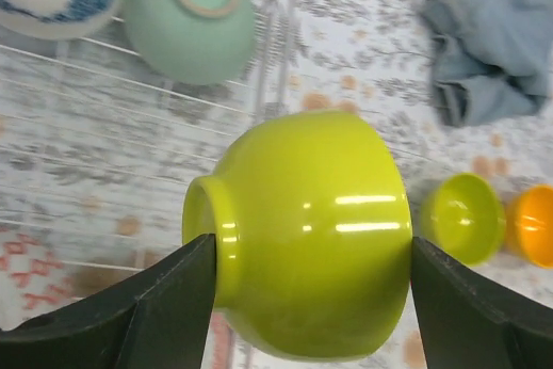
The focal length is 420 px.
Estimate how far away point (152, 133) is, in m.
0.402
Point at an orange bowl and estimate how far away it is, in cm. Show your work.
Position in the image: (539, 235)
Endpoints: (539, 186), (539, 266)
Size in pixels = 266 - 186 = 80 px
True size ≈ 10.7 cm
Distance from the camera = focal length · true size / size in pixels = 420 · 10.7 / 80 = 56.2 cm
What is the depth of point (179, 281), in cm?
10.8
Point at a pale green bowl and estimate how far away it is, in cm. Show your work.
Position in the image: (189, 13)
Endpoints: (124, 18), (254, 18)
Size in pixels = 254 - 124 = 130 px
True size ≈ 10.9 cm
Distance from the camera = focal length · true size / size in pixels = 420 · 10.9 / 130 = 35.2 cm
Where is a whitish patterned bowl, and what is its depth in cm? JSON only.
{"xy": [28, 287], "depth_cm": 34.4}
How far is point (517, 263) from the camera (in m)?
0.600
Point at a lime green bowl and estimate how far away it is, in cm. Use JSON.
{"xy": [464, 212], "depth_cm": 53.7}
